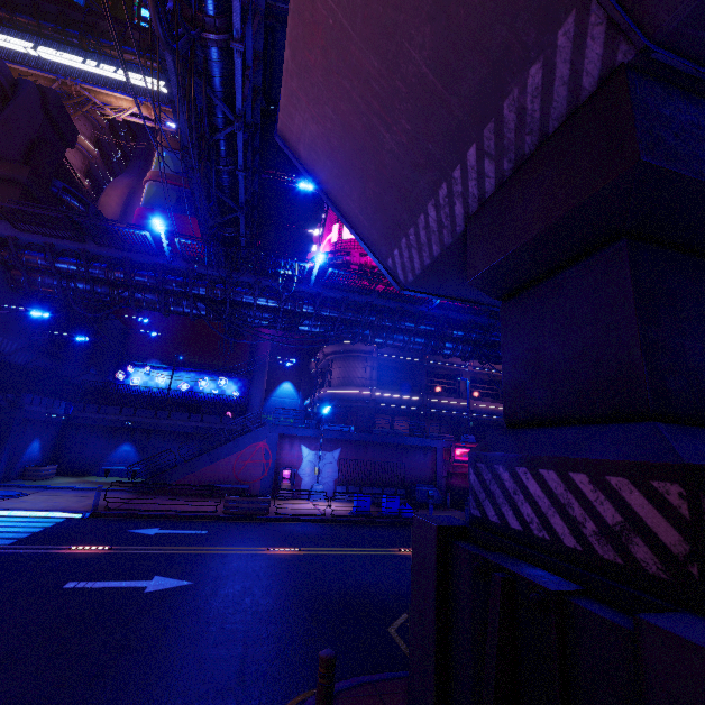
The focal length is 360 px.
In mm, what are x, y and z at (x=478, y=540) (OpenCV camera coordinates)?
(1572, 2338, 4479)

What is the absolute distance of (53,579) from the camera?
9026 millimetres

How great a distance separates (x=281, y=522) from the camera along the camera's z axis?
57.5ft

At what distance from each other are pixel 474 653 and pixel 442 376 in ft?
110

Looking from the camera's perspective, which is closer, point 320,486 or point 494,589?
point 494,589

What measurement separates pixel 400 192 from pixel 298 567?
36.6 ft

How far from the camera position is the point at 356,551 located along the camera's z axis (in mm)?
13597

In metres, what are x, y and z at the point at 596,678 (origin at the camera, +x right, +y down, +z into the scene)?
(1.76, 2.35, 2.61)

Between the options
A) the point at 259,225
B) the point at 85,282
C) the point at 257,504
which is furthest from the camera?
the point at 259,225

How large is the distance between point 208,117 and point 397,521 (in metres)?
19.8

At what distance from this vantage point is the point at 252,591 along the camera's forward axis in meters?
9.31

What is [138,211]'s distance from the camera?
39199 mm

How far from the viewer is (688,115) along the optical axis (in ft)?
12.0

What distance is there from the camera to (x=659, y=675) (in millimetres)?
2111

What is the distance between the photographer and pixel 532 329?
15.7 ft

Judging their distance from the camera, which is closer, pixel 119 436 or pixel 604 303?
pixel 604 303

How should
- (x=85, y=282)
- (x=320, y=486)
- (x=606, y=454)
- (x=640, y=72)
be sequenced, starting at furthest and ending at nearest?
(x=320, y=486)
(x=85, y=282)
(x=640, y=72)
(x=606, y=454)

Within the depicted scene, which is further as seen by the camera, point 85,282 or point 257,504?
point 85,282

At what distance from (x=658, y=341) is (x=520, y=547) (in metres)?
2.49

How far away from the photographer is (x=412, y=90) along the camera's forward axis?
5403 millimetres

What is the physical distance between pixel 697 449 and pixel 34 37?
61.8 m

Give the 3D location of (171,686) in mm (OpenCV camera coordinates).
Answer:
(-2812, 5181, 5559)

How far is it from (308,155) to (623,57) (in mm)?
6286
